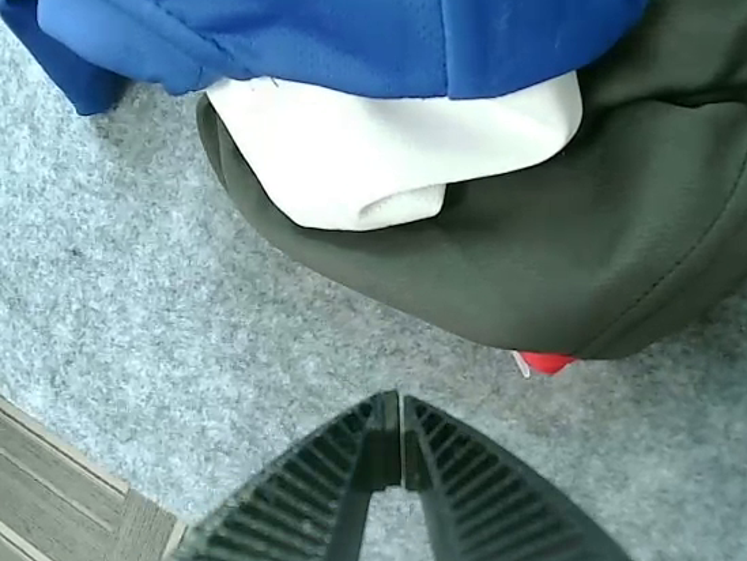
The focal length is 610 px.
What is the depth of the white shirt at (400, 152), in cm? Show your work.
Physical span ≈ 8.4 cm
Edges: (244, 156), (561, 149)
Apparent span = √((561 - 244)² + (156 - 149)²) = 317 px
Depth = focal length × physical span / apparent span = 610 × 8.4 / 317 = 16.2 cm
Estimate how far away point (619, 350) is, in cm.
16.5
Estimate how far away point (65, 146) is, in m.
0.260
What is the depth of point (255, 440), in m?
0.237
